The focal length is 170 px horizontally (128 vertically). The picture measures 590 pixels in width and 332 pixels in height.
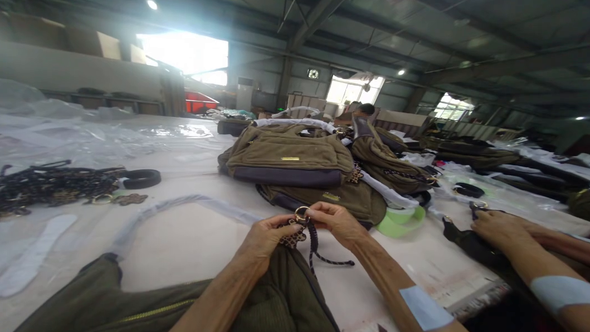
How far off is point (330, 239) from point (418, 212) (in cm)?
30.7

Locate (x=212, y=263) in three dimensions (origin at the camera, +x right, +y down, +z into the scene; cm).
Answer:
(-14.3, 22.1, 31.2)

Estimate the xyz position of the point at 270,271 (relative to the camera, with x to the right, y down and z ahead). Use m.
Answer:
(-0.038, 0.216, 0.282)

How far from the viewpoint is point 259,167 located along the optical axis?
1.366ft

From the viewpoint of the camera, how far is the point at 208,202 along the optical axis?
44.6cm

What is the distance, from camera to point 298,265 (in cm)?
28.4

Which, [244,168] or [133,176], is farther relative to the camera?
[133,176]

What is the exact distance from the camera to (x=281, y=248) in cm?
31.9

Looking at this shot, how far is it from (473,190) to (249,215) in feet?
3.17

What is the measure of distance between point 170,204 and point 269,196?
239 mm

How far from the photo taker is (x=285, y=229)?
28.9 centimetres

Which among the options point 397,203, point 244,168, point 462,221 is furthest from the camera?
point 462,221

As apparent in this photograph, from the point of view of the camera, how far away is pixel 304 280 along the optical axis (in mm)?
262

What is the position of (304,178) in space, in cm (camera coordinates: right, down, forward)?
(2.3, 3.8, 41.2)

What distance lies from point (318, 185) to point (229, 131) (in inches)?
37.17

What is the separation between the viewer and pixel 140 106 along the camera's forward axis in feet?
6.40

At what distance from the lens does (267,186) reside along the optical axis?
42.8 cm

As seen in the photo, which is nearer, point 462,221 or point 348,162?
point 348,162

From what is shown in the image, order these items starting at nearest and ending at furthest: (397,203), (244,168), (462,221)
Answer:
(244,168), (397,203), (462,221)

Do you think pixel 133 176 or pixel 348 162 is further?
pixel 133 176

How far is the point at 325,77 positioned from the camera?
260.88 inches

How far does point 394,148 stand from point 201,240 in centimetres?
136.4

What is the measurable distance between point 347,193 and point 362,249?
18.7cm
